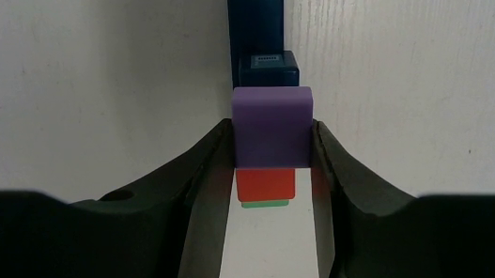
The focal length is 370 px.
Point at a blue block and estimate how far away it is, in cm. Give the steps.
Position in the image: (261, 70)
Edge pixels: (239, 69), (297, 68)
Size in the image = sqrt((297 - 239)^2 + (69 - 68)^2) = 58 px
True size: about 2.8 cm
Distance from the camera = focal length * true size / size in the image = 370 * 2.8 / 58 = 17.9 cm
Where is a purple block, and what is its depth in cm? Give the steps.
Position in the image: (271, 115)
Edge pixels: (272, 87), (272, 167)
Size in the image = 167 - 87 = 80 px
True size: about 3.1 cm
Distance from the camera = focal length * true size / size in the image = 370 * 3.1 / 80 = 14.3 cm
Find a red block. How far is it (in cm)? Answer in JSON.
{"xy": [267, 184], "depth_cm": 18.3}
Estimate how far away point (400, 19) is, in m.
0.22
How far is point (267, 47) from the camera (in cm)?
20.5
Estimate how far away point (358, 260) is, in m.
0.06
